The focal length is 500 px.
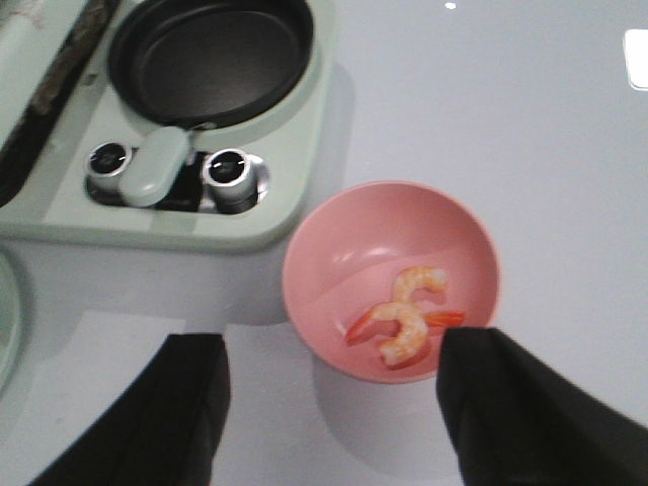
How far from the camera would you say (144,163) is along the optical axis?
0.32 meters

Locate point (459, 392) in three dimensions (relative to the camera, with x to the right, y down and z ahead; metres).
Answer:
(0.026, 0.030, 0.094)

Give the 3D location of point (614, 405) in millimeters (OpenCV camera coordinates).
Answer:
(182, 108, 313)

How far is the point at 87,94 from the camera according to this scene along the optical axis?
405 mm

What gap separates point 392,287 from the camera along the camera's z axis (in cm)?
35.1

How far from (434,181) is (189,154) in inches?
7.57

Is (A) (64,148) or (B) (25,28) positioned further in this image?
(A) (64,148)

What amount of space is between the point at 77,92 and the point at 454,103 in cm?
31.6

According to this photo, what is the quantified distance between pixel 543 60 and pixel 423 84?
11.0 cm

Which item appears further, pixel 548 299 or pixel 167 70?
pixel 167 70

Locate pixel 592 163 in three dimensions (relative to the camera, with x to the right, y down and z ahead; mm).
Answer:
(216, -54, 399)

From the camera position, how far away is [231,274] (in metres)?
0.38

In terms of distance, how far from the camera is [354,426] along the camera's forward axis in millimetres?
320

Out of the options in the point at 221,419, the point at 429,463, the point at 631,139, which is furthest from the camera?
the point at 631,139

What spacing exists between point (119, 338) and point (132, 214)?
9.3cm

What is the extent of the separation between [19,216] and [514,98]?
0.40 m

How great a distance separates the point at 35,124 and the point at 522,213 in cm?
38.4

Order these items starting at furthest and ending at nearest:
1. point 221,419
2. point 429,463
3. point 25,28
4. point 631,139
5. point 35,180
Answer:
1. point 631,139
2. point 35,180
3. point 25,28
4. point 429,463
5. point 221,419

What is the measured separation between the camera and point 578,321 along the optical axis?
0.34m

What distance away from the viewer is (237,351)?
1.153ft

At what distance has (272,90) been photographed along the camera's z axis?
367 millimetres

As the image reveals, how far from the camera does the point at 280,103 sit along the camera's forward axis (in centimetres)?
37.5
